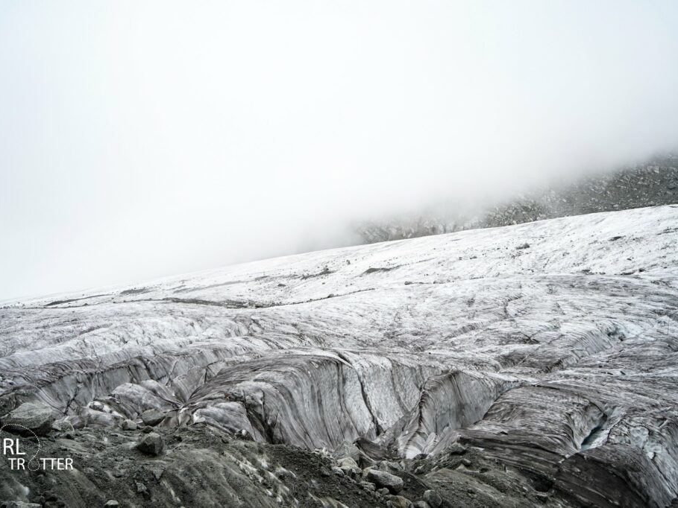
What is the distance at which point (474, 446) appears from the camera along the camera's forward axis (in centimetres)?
1049

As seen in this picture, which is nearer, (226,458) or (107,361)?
(226,458)

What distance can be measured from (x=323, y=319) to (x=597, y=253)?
904 inches

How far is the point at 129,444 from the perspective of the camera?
298 inches

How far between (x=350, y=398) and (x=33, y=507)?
10673 mm

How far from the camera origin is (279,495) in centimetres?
719

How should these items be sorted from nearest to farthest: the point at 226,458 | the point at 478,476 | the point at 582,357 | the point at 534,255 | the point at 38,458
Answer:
the point at 38,458, the point at 226,458, the point at 478,476, the point at 582,357, the point at 534,255

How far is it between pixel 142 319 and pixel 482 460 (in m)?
21.2

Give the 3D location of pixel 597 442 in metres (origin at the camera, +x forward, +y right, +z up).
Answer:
(10.84, 6.58, -4.80)

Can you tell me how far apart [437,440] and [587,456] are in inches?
147

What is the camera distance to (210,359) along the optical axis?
708 inches

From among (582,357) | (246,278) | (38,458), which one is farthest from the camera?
(246,278)

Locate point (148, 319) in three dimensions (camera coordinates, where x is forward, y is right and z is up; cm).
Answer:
(2470, -1122, -387)

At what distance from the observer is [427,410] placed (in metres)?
13.3

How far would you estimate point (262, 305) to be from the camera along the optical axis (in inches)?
1312

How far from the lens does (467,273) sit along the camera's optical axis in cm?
3416

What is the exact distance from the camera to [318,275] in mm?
42690

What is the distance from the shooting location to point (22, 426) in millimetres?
6670

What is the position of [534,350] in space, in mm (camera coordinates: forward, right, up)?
(18333, 8421, -4181)

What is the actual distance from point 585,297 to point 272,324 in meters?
17.6

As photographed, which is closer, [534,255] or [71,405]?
[71,405]

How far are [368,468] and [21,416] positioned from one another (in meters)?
6.41

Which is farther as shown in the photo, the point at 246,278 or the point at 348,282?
the point at 246,278
